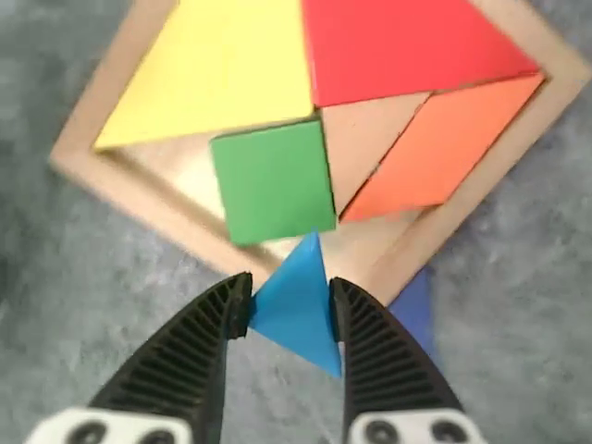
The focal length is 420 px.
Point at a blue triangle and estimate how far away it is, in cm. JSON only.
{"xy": [296, 314], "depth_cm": 11.4}
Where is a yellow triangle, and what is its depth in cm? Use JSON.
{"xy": [222, 74], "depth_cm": 12.6}
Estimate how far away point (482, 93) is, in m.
0.13
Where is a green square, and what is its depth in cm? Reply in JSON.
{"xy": [272, 179], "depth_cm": 13.6}
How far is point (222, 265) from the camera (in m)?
0.15
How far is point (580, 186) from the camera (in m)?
0.15
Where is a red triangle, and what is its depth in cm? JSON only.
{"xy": [398, 46], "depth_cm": 12.4}
